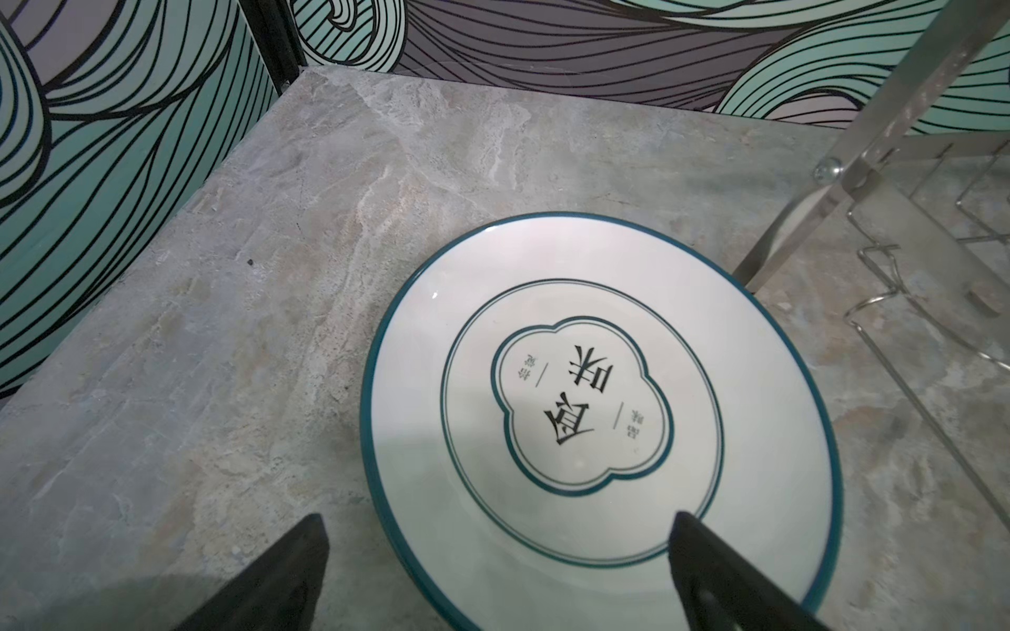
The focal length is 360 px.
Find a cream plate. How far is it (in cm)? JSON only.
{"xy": [587, 393], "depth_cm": 17.3}
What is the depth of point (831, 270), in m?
0.23
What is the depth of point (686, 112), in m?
0.33
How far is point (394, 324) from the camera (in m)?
0.17
